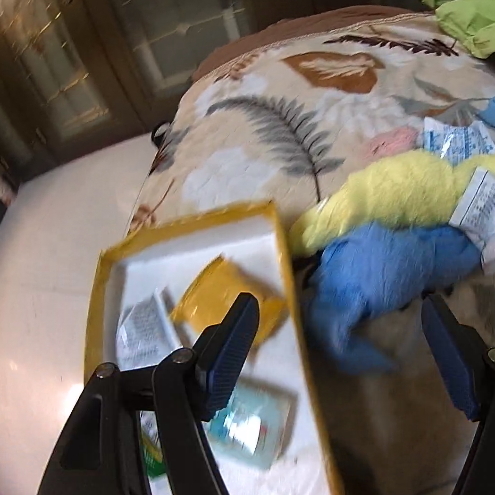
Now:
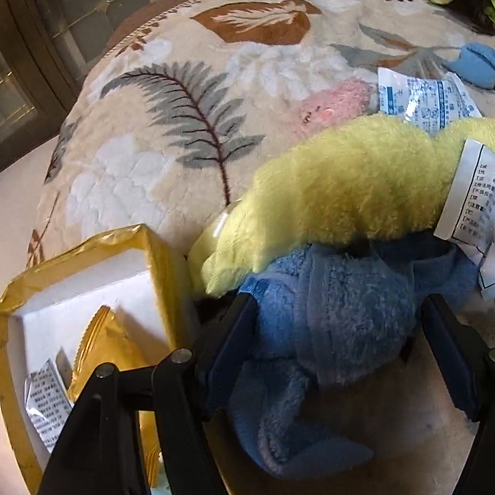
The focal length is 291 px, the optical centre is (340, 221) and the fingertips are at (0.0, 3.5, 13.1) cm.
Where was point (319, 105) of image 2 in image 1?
[383, 142]
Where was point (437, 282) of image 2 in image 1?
[451, 254]
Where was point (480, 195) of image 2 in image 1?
[480, 201]
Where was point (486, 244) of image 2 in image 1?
[486, 235]
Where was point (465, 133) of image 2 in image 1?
[478, 164]
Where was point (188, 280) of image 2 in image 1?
[288, 245]
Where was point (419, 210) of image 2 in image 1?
[440, 207]
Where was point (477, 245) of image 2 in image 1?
[479, 234]
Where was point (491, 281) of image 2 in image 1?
[489, 260]
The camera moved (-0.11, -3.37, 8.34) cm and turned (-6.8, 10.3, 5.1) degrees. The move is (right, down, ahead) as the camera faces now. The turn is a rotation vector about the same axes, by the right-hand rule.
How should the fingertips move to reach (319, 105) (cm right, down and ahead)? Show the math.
Same point in image 1: (383, 142)
Lens distortion: small
With the camera's turn undone = (383, 142) rotated by (6.8, -10.3, -5.1) degrees = (322, 103)
Disparity in x = 322 - 319 = 3 px, too small to triangulate
Depth ≈ 14.9 cm
Right of the camera ≈ -1.2 cm
Down from the camera ≈ -6.3 cm
Offset = (right, down, depth) - fingertips = (-1.2, -6.3, 14.9) - (0.0, 3.5, 13.1) = (-1.2, -9.8, 1.8) cm
Would closing now pinch that exact spot? no
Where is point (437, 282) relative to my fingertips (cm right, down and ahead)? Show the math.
Same point in image 1: (451, 254)
Lens distortion: small
With the camera's turn undone = (451, 254) rotated by (6.8, -10.3, -5.1) degrees = (395, 211)
Disparity in y = 211 - 282 = -71 px
Pixels from centre = 211 - 221 = -10 px
Depth = (focal length * move down - pixels from centre * move ahead) / disparity = (291 * (-3.37) - (-10) * 8.34) / (-71) = (-980.67 - (-83.4)) / (-71) = -897.27 / (-71) = 12.6 cm
Right of the camera ≈ 4.4 cm
Down from the camera ≈ 2.8 cm
Offset = (right, down, depth) - fingertips = (4.4, 2.8, 12.6) - (0.0, 3.5, 13.1) = (4.4, -0.7, -0.5) cm
Would closing now pinch that exact spot? maybe
